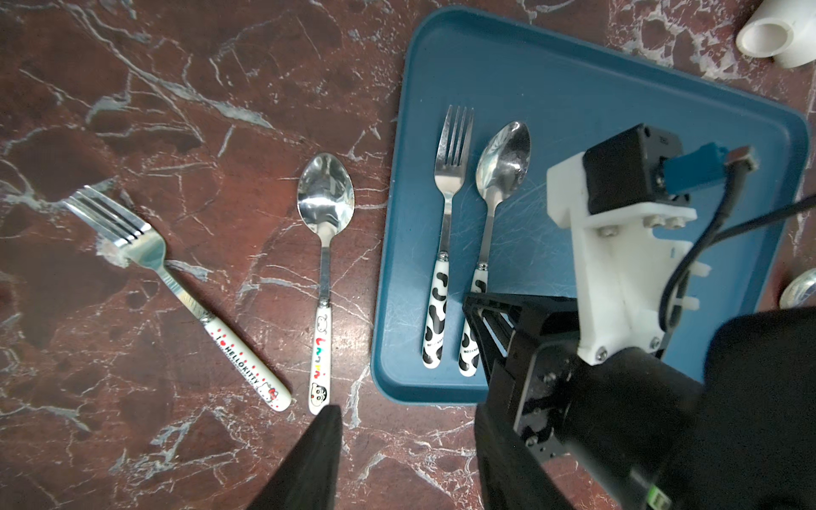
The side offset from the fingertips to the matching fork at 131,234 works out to 6.9 inches to the left.
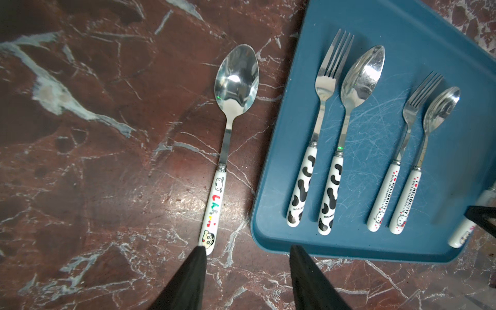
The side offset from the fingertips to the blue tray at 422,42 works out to 7.7 inches to the right.
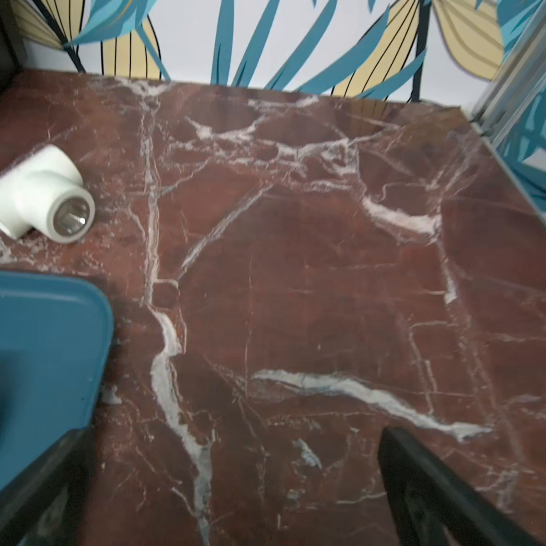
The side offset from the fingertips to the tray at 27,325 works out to 4.8 inches to the left.
